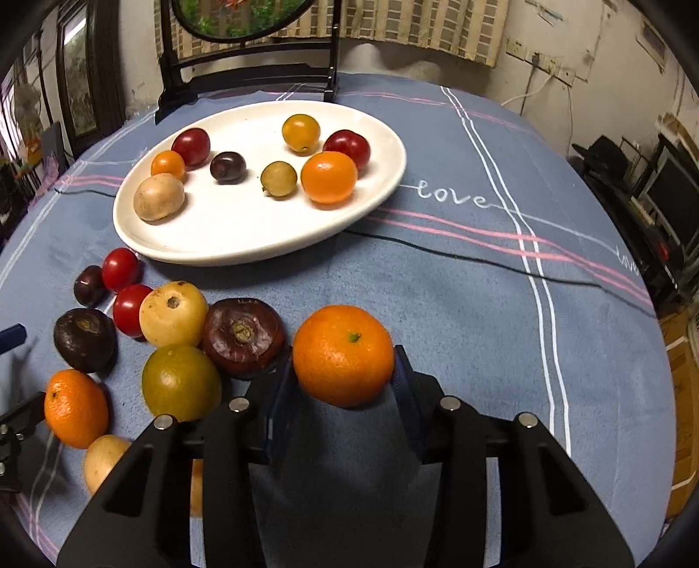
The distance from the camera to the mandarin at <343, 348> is 4 inches.
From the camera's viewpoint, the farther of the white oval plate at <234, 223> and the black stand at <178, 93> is the black stand.
